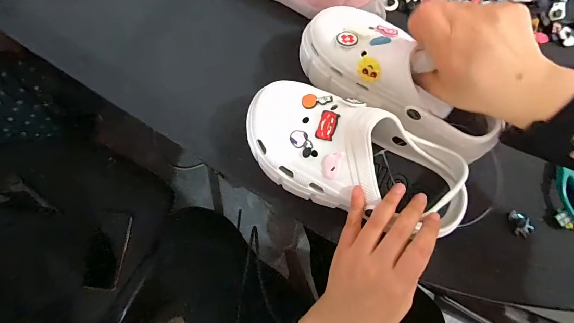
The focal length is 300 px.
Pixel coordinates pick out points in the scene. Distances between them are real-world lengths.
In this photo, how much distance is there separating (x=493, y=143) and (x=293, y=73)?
0.840ft

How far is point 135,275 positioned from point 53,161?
1.172 ft

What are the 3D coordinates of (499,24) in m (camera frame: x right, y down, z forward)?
(0.168, -0.108, 0.237)

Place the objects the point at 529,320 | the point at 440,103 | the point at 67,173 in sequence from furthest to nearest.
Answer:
the point at 67,173
the point at 529,320
the point at 440,103

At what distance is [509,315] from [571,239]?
0.391 ft

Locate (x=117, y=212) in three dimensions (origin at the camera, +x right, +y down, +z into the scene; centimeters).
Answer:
(-38.4, 11.5, 67.8)

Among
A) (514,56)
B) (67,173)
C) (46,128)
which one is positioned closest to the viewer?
(514,56)

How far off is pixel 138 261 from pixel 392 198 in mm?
631

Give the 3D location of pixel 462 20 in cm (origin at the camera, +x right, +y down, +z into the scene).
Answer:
(14.0, -11.2, 23.9)

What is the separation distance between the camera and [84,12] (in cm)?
42.7

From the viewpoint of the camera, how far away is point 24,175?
722mm

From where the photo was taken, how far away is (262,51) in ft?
1.441

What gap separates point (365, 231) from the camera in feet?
0.910

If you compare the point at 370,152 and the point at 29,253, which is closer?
the point at 370,152

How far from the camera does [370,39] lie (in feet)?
1.057

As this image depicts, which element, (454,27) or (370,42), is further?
(370,42)

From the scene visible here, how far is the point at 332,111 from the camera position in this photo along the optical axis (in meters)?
0.303

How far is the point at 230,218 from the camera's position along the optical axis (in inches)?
43.93

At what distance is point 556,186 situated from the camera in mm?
372

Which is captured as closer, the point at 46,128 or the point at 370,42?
the point at 370,42

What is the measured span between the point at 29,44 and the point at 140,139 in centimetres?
37.6

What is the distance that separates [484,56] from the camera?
24.0 centimetres

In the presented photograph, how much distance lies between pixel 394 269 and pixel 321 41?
248mm
